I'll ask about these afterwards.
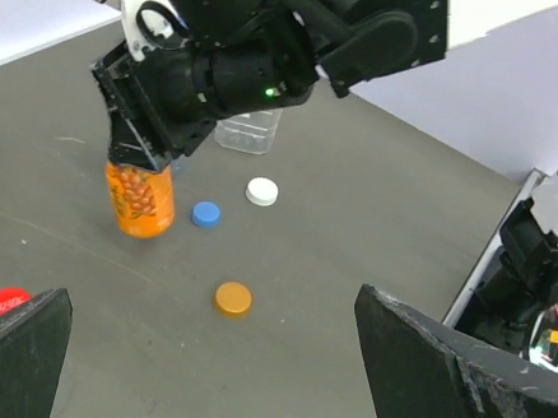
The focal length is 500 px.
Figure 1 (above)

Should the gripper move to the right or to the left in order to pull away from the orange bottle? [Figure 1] right
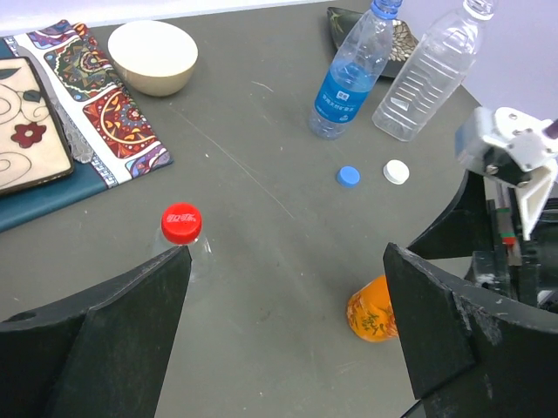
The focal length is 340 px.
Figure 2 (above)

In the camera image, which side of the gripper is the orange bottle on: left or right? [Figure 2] right
